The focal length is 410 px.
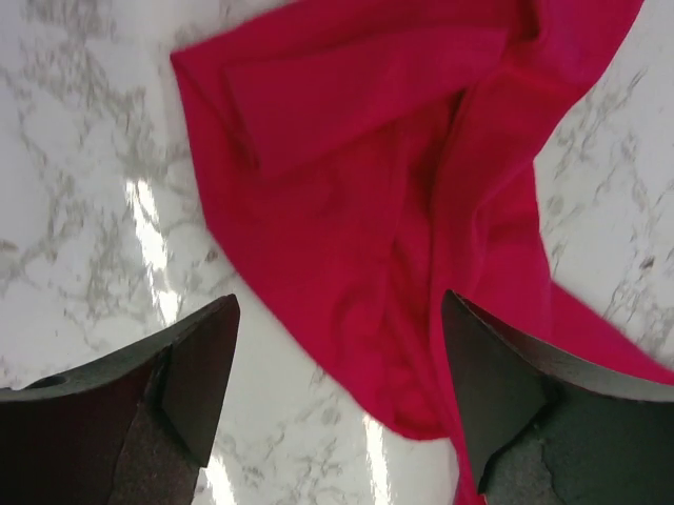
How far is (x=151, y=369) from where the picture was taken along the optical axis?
8.3 cm

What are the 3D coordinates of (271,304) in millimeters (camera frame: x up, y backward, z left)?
(-27, -222, 38)

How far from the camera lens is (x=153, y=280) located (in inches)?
8.29

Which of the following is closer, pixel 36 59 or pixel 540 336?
pixel 36 59

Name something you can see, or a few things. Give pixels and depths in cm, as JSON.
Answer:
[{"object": "red cloth", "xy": [357, 179], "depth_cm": 20.7}]

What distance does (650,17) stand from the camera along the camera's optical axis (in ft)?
0.789

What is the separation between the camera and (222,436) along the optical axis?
244mm

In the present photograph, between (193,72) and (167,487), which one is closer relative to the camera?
(167,487)

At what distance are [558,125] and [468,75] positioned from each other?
0.282 feet

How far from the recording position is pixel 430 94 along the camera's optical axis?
19.3cm

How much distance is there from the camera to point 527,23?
20.3 centimetres

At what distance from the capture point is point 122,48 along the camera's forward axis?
18.1 cm

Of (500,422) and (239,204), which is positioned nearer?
(500,422)

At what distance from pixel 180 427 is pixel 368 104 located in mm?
146

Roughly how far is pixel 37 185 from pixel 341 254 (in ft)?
0.481

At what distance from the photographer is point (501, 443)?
95mm

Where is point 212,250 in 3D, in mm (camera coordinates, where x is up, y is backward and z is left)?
(2, -214, 68)

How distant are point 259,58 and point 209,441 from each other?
6.07 inches
